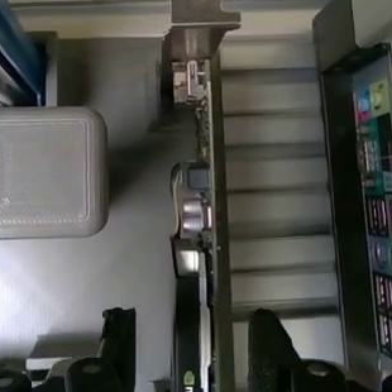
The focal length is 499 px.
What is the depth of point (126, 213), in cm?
24.6
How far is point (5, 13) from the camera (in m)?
0.157
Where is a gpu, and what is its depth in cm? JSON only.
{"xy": [199, 246], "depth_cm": 17.4}
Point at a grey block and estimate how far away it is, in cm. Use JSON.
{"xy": [39, 172], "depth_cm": 10.6}
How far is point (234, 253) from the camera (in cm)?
25.2
